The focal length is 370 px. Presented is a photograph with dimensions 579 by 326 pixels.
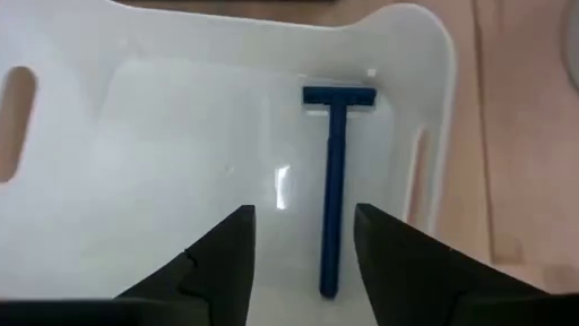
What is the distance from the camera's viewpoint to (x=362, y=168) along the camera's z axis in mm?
209

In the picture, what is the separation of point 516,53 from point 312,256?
0.523ft

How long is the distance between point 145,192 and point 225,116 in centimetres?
6.7

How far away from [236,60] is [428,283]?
0.594 ft

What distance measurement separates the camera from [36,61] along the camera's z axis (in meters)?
0.178

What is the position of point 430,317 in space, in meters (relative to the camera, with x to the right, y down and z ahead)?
(0.026, 0.028, 0.068)

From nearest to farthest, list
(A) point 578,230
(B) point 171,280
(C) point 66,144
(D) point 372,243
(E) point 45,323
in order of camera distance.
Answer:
(E) point 45,323
(B) point 171,280
(D) point 372,243
(A) point 578,230
(C) point 66,144

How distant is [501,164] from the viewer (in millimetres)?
201

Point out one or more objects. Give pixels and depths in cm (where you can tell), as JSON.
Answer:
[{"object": "white tray", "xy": [52, 197]}, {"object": "slim dark blue razor", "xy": [335, 187], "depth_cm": 20.2}]

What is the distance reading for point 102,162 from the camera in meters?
0.225

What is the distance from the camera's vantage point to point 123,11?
0.197m

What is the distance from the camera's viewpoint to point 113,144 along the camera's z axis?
0.737ft

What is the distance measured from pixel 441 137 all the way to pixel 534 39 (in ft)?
0.245

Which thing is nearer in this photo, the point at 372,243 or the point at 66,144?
the point at 372,243

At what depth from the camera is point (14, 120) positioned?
0.238 meters

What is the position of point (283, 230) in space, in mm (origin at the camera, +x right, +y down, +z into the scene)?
(-4, 38, 209)

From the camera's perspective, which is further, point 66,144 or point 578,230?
point 66,144

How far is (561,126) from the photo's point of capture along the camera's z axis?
0.655 feet
